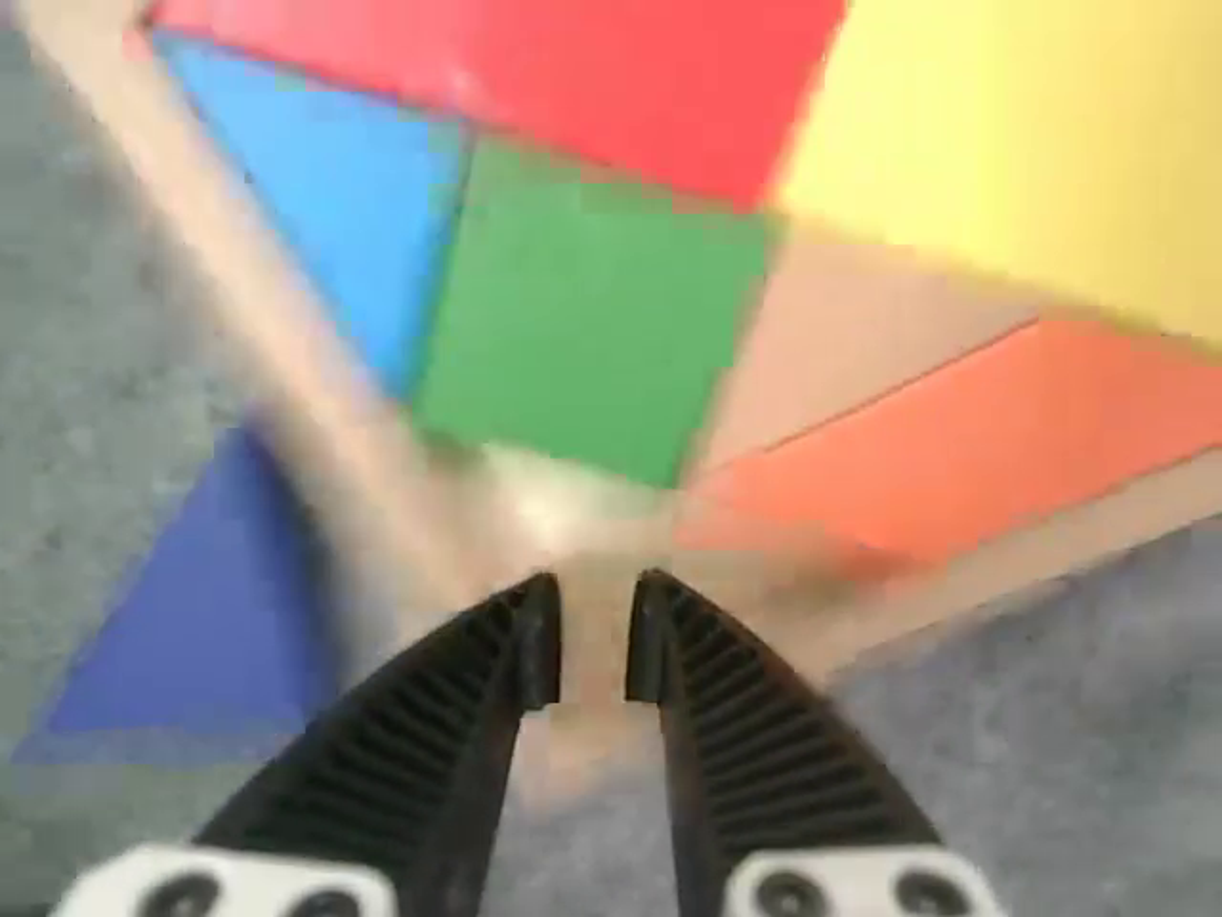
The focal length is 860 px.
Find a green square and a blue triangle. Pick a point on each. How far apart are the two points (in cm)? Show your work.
Green square: at (600, 291), depth ~ 10.6 cm
Blue triangle: at (354, 176), depth ~ 10.0 cm
Gap across the image ~ 3.1 cm
Depth gap = 10.6 - 10.0 = 0.6 cm
Distance = sqrt(gap across the image**2 + depth gap**2) = sqrt(3.1**2 + 0.6**2) = 3.2 cm
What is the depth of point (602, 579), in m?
0.128
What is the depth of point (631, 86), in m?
0.093
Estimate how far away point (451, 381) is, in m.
0.111
